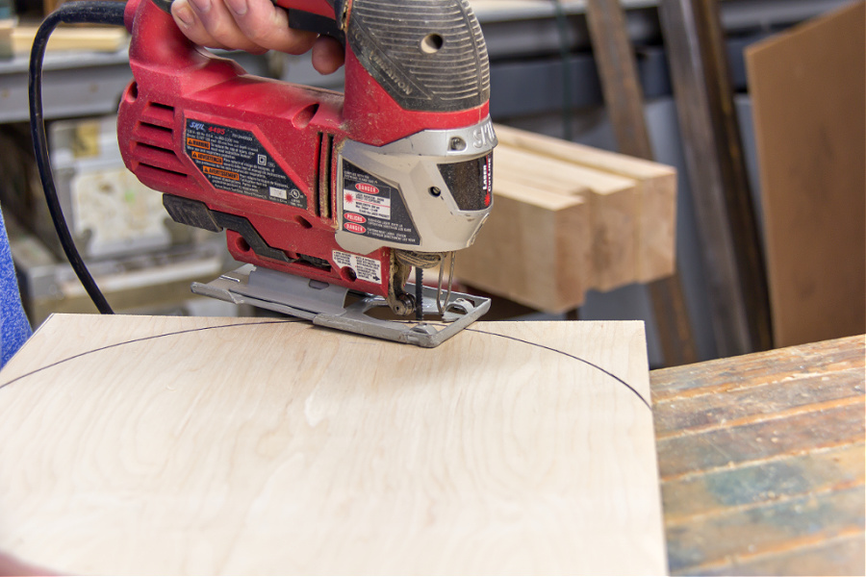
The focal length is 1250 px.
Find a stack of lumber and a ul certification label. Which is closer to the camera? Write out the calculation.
Stack of lumber: at (570, 223), depth ≈ 96.5 cm
Ul certification label: at (240, 163), depth ≈ 66.7 cm
Depths: 66.7 < 96.5
Closer: ul certification label
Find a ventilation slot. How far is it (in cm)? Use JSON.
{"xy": [325, 174], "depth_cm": 65.1}
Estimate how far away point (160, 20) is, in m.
0.679
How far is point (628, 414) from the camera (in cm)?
60.4
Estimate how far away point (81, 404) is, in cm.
62.2
